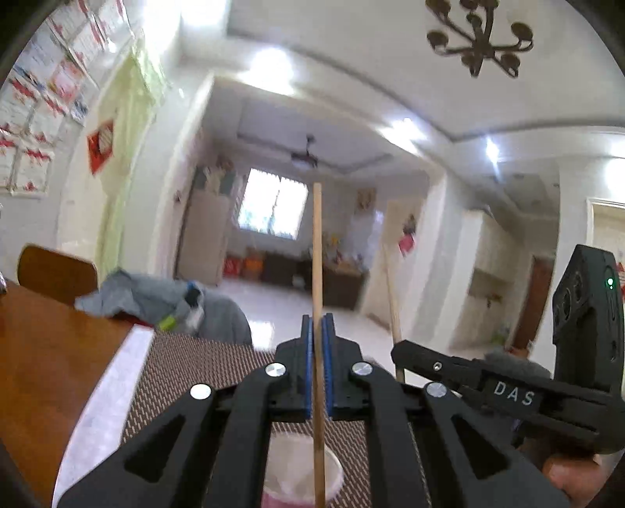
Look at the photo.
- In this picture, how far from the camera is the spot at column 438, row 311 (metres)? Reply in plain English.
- Depth: 2.52 m.
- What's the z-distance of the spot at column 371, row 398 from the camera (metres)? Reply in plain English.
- Around 0.07 m.
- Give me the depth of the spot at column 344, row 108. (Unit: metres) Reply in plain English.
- Roughly 1.84 m.
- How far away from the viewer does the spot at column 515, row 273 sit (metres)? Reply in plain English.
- 2.82 m.
